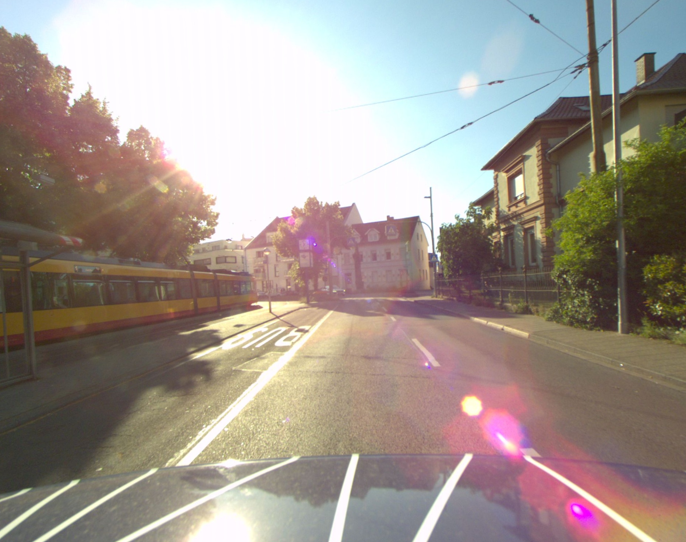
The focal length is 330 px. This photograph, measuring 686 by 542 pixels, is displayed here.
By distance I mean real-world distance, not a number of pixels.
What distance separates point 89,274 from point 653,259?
18322mm

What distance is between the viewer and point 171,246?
26.1 m

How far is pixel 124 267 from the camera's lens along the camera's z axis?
52.3 ft

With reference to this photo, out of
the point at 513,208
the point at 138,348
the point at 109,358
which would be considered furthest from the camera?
the point at 513,208

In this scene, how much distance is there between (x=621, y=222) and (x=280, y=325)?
11980mm

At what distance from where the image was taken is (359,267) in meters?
54.2

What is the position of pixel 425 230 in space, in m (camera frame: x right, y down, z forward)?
(15.65, -7.58, 63.30)

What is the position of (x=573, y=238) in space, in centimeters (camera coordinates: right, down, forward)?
(562, -77, 796)

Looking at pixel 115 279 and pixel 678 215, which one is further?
pixel 115 279

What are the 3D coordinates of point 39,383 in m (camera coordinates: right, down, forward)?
(-5.68, 2.12, 6.43)

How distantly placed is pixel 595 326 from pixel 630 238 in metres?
2.22

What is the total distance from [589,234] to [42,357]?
14570 millimetres

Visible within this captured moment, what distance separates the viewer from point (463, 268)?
20.5 m

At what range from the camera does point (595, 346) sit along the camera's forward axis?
6966 millimetres

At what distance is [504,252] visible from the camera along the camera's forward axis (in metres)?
20.6

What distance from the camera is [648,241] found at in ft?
23.6

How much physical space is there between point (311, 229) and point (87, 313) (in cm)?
2500

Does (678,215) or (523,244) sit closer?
(678,215)

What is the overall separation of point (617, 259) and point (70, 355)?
1487 cm

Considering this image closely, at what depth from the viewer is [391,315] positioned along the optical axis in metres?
16.4

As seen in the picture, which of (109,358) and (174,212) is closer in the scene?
(109,358)

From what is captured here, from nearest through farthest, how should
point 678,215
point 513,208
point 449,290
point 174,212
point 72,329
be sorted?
point 678,215 < point 72,329 < point 513,208 < point 449,290 < point 174,212

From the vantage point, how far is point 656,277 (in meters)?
6.26
